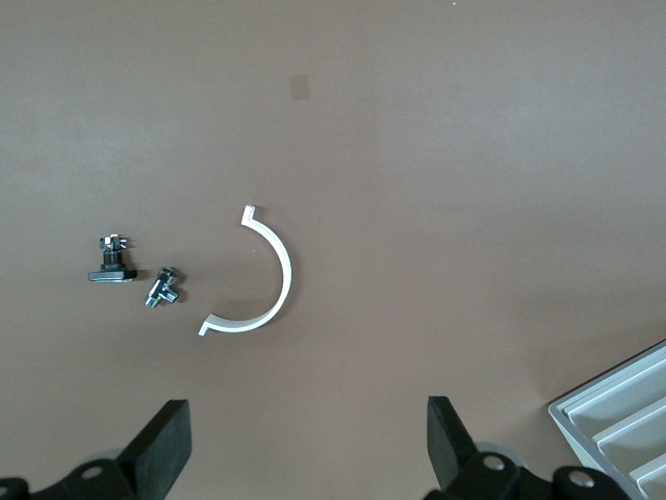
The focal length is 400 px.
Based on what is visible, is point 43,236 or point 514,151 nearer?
point 514,151

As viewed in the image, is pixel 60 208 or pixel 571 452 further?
pixel 571 452

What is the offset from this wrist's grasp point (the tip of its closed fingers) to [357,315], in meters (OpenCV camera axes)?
(0.040, 0.023, 0.407)

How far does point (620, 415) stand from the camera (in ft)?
1.816

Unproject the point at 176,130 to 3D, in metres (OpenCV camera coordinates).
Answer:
(-0.213, -0.165, 0.534)

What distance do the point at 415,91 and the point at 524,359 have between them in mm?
402

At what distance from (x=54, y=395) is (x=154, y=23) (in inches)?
21.87

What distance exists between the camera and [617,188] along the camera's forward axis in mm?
527

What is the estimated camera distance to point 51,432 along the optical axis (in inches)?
24.43

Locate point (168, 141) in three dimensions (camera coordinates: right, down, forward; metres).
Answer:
(-0.225, -0.152, 0.537)

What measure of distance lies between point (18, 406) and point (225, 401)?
0.322m

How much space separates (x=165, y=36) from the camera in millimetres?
514

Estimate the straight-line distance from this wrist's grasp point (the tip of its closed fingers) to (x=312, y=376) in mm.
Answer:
442

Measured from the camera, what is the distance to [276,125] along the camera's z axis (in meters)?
0.529

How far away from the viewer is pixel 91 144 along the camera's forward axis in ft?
1.777

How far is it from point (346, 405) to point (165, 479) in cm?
49.6

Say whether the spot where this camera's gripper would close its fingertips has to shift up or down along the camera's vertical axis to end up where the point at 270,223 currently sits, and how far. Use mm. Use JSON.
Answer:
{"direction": "up", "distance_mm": 105}

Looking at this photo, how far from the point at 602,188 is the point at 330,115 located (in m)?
0.370

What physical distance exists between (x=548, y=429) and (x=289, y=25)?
669 millimetres

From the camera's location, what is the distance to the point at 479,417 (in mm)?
592

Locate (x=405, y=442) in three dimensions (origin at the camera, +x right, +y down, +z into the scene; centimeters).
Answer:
(10.4, 28.2, 60.3)

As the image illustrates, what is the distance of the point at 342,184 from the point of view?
1.770ft

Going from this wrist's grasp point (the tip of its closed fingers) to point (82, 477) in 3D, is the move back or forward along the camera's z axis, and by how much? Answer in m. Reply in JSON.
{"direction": "back", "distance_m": 0.063}

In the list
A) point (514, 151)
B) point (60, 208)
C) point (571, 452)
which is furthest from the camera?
point (571, 452)

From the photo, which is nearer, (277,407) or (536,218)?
(536,218)

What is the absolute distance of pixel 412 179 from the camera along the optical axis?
53.5cm

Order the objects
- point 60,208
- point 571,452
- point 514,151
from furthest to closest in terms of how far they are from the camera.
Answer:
1. point 571,452
2. point 60,208
3. point 514,151
